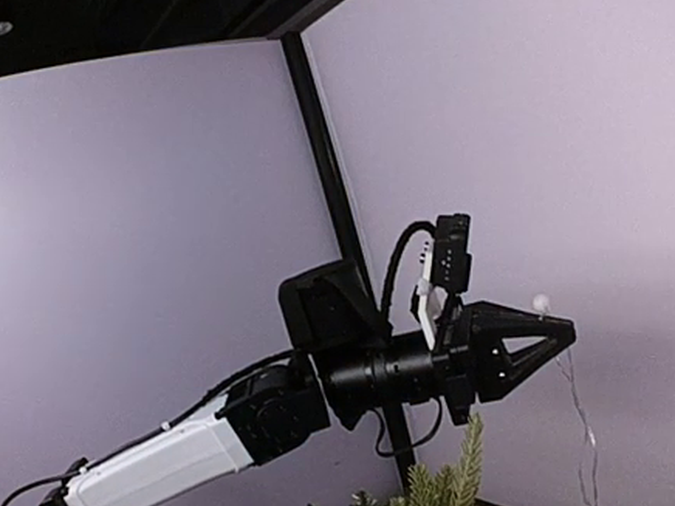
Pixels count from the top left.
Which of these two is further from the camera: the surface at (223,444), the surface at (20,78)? surface at (20,78)
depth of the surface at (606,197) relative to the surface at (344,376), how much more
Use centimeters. 19.1
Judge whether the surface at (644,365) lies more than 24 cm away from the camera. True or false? true
